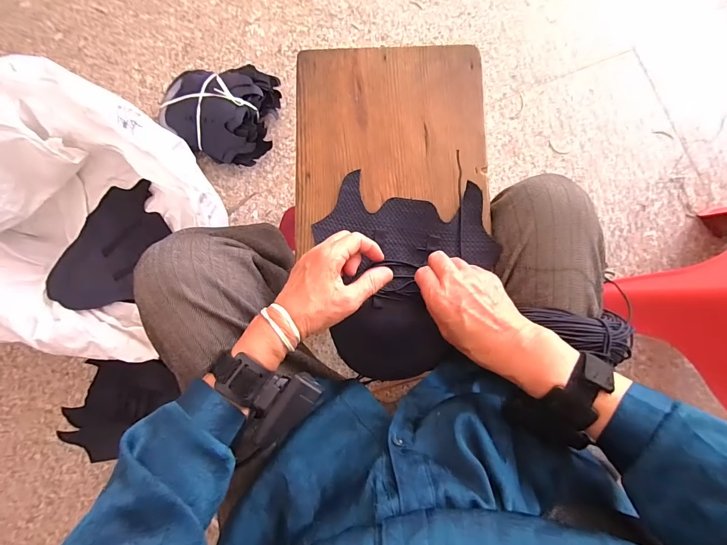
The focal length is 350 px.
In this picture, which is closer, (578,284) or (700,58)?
(578,284)

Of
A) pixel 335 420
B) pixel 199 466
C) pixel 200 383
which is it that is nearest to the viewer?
pixel 199 466

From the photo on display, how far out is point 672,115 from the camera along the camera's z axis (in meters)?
0.842

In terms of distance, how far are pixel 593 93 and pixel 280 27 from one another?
79.0 centimetres

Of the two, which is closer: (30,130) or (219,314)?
(219,314)

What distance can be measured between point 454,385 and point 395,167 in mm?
263

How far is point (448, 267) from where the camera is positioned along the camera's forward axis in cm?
34.8

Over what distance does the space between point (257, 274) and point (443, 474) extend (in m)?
0.297

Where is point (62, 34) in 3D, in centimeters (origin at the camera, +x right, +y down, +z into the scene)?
(-76.0, -60.0, 88.5)

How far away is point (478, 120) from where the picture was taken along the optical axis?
0.422 metres

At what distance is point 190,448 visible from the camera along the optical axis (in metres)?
0.277

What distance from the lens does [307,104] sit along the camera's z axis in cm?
43.5

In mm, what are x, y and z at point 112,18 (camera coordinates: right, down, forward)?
(-635, -644, 890)

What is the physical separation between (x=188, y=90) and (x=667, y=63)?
1121mm

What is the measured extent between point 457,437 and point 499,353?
84 millimetres

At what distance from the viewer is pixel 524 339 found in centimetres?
30.1

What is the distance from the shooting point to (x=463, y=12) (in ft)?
2.883

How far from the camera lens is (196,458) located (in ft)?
0.908

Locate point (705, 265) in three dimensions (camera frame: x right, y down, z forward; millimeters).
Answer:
(550, -11, 564)

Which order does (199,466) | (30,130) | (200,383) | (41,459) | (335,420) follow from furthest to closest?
(41,459) > (30,130) > (335,420) > (200,383) > (199,466)

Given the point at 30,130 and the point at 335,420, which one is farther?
the point at 30,130

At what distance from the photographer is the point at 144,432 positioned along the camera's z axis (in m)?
0.281

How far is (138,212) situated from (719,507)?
0.780 meters
